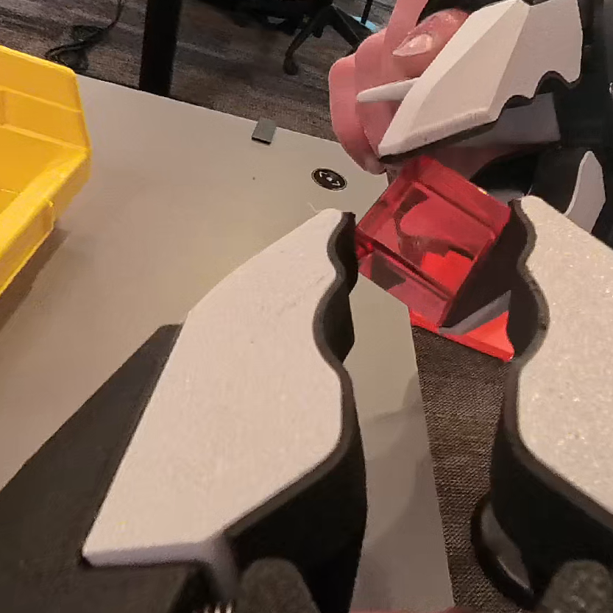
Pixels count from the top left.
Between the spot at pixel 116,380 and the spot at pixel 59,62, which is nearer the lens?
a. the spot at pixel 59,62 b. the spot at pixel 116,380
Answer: b. the spot at pixel 116,380
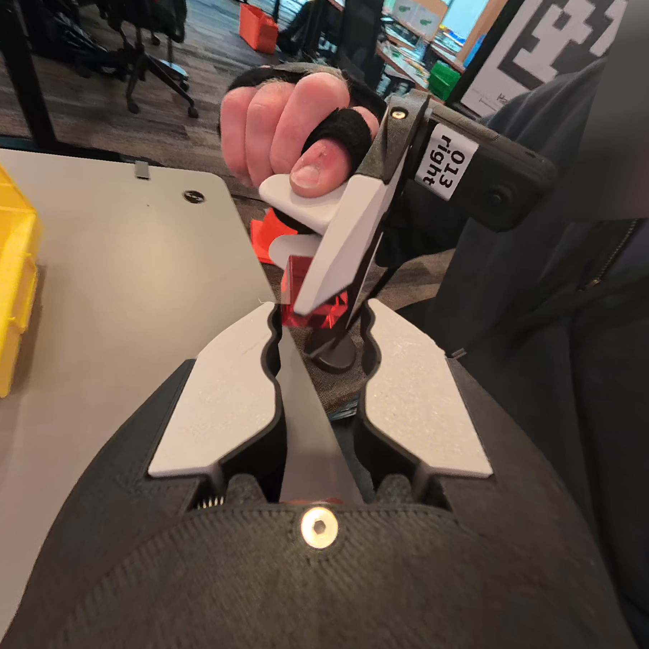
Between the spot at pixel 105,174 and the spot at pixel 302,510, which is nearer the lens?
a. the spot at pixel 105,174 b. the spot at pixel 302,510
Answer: b. the spot at pixel 302,510
